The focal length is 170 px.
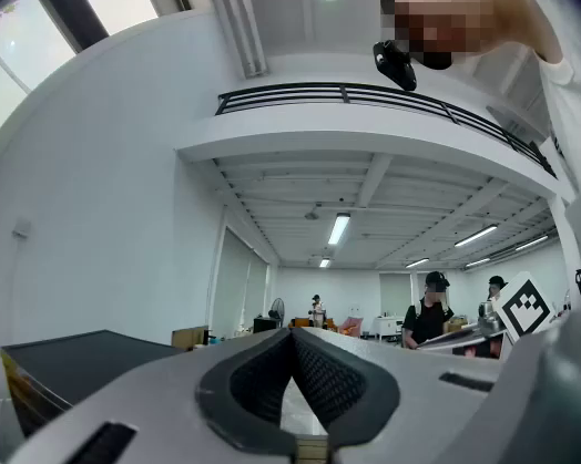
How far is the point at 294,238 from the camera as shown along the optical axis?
426.6 cm

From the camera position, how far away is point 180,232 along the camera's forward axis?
1.521 meters

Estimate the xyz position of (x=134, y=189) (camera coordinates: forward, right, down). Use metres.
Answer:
(0.983, -1.174, -0.344)

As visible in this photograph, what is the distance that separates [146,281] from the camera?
107.5 centimetres

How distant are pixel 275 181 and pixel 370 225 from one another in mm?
2159

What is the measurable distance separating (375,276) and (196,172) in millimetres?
6009

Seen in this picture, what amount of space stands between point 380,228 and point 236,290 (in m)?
3.320

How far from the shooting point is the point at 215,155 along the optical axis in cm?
150.1

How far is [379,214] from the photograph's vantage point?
2.799 m

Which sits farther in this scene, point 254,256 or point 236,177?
point 254,256

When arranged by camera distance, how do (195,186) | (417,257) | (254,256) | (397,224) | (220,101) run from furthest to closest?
1. (417,257)
2. (254,256)
3. (397,224)
4. (220,101)
5. (195,186)

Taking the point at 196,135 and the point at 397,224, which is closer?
the point at 196,135

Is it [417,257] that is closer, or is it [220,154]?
[220,154]

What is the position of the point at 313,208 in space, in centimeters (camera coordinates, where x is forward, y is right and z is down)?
(275.4, 37.6, -38.8)

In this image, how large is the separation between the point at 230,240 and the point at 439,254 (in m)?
6.387

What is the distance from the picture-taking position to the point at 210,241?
82.14 inches

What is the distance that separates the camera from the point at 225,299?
2.751 meters

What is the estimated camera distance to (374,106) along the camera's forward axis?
133.0 centimetres

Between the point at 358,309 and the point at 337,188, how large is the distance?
4620 millimetres

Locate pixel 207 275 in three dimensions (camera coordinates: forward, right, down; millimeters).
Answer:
(2011, -1086, 558)

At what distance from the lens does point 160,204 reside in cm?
125.8

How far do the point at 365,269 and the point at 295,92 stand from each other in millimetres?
5596

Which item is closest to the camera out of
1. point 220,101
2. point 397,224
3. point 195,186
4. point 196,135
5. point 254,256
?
point 196,135
